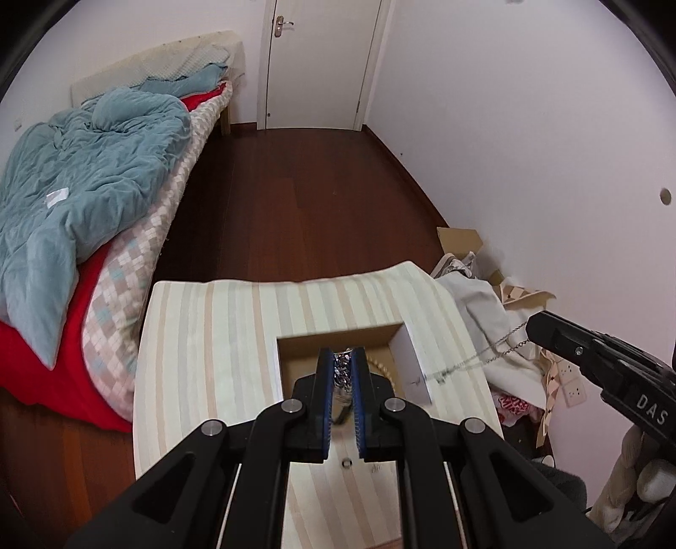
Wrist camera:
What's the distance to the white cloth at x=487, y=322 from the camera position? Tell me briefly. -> Maybe 72.3cm.
